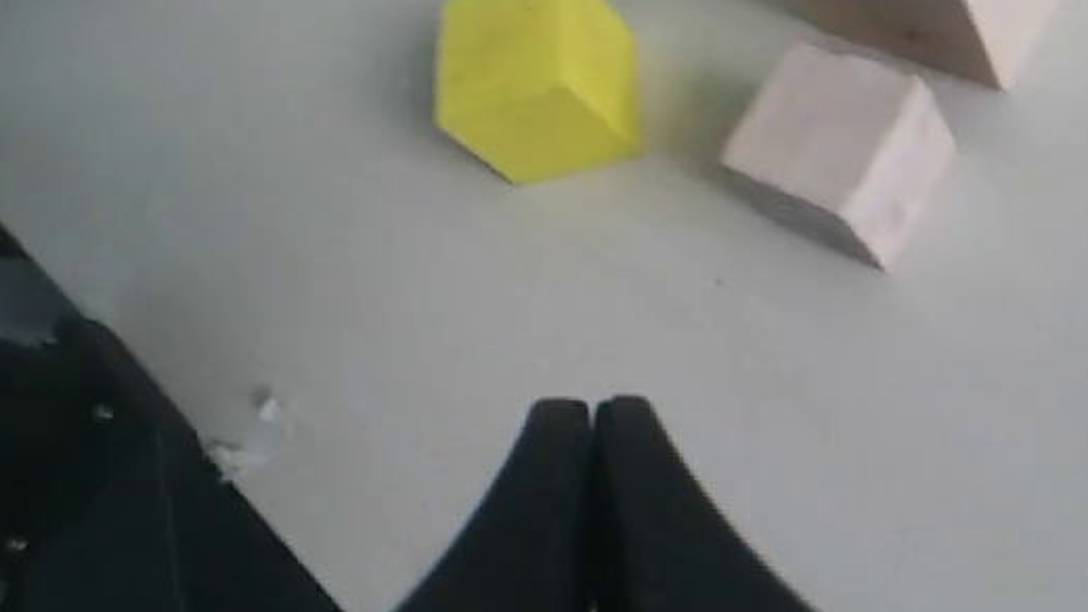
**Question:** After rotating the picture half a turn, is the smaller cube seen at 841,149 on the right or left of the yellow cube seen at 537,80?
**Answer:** left

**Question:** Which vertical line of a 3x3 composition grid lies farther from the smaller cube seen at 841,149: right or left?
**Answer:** left

